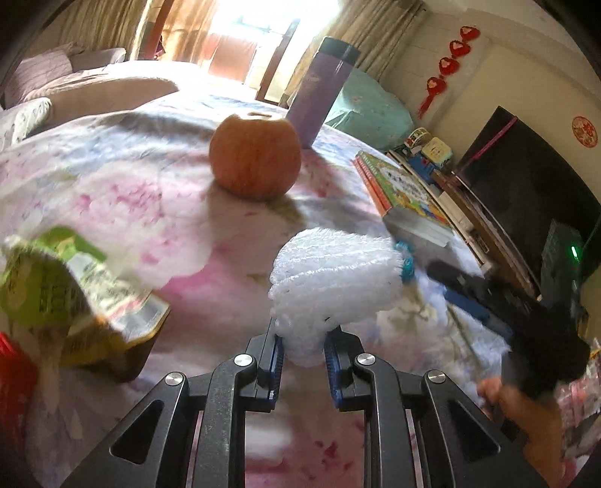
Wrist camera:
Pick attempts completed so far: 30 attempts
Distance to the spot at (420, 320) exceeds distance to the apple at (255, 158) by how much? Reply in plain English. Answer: The spot at (420, 320) is 0.03m farther back.
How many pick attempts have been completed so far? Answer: 30 attempts
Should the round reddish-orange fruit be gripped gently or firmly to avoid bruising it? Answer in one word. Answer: Gently
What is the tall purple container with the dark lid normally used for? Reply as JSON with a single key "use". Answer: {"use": "holding drinks"}
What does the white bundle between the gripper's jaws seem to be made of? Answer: Soft white fabric or yarn
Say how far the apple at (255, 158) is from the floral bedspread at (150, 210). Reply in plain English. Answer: About 0.09m, straight-line.
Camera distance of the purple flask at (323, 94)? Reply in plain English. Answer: It's 0.28m away.
